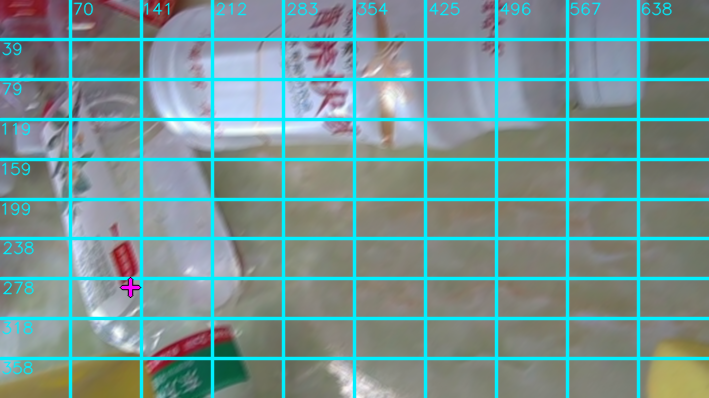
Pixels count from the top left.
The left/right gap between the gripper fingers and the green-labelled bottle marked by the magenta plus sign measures 0.12 m to the left.
